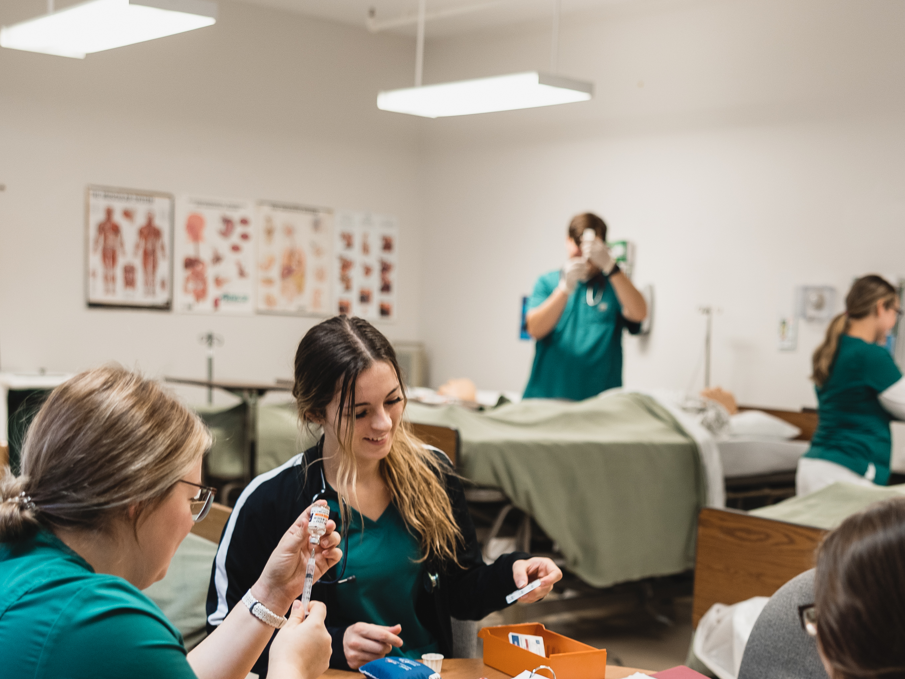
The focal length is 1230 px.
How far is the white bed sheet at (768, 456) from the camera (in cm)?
533.2
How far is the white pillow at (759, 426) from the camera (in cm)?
557.8
